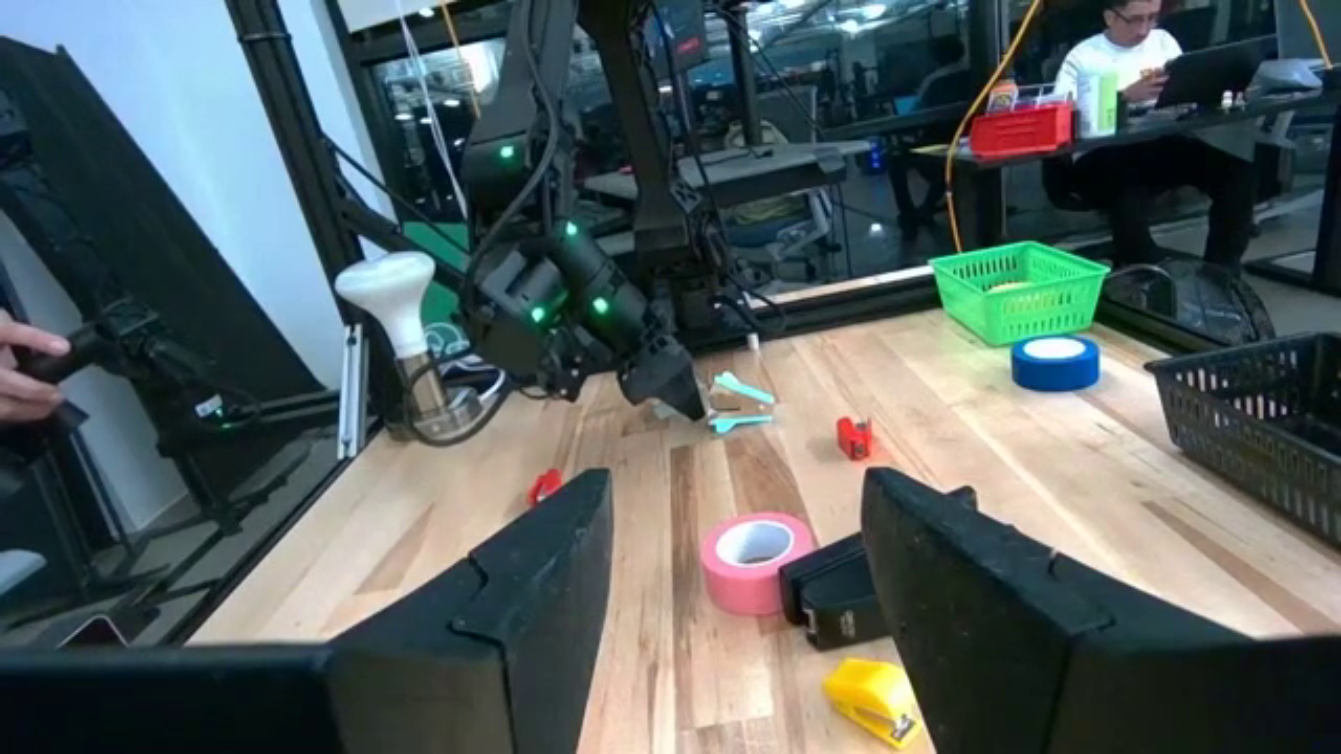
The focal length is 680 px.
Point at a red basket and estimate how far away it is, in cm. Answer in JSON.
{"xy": [1031, 128], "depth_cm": 222.4}
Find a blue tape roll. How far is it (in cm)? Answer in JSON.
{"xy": [1054, 363], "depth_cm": 51.6}
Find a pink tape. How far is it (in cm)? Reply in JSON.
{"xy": [757, 543], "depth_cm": 37.2}
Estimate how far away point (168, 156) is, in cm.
225.5
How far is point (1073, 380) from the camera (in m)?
0.514
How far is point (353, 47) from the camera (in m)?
2.200
